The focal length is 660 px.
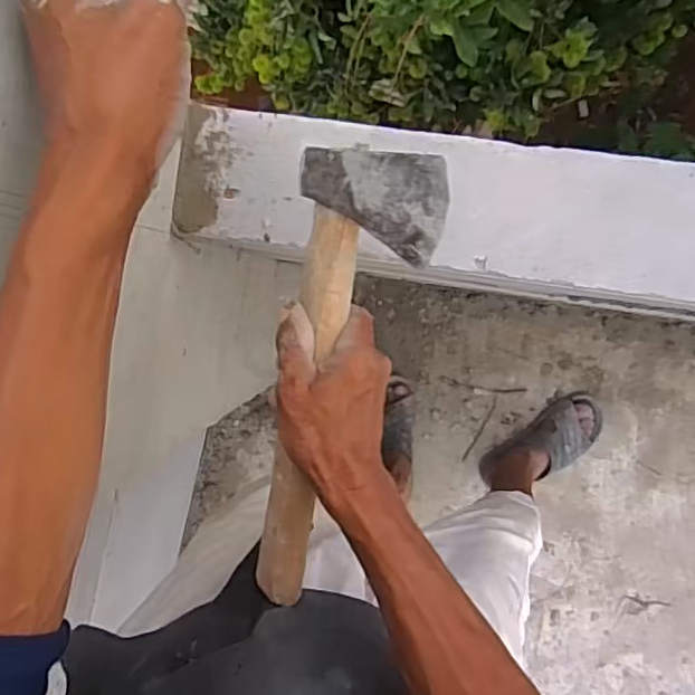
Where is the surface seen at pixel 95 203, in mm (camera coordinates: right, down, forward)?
(-105, -60, 274)

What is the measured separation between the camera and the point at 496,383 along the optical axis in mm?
1349

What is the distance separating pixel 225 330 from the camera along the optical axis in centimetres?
73.8

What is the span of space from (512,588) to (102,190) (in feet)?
2.004

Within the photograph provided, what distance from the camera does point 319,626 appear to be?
1.590 ft

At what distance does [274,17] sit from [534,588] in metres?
1.533

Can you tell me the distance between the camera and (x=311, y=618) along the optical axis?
0.492 metres

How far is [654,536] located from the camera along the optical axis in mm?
1348

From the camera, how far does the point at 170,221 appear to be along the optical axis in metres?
0.511

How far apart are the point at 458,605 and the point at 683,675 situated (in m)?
1.282

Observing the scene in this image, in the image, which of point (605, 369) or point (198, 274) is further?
point (605, 369)

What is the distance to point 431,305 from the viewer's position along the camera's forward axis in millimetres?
1351

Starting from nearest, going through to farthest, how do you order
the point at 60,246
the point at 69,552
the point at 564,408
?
the point at 60,246, the point at 69,552, the point at 564,408

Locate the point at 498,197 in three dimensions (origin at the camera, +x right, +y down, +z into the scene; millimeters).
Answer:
(112, -111, 489)

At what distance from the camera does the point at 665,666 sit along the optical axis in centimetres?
138.0

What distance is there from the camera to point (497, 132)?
2.000m

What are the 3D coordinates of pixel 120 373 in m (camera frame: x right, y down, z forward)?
(-0.169, 0.019, 0.489)

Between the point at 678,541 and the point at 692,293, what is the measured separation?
1.052 meters

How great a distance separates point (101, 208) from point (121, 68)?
5.6 centimetres

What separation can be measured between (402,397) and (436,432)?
0.384 ft

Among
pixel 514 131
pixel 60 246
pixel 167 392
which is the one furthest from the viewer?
pixel 514 131

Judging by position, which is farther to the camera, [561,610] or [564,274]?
[561,610]
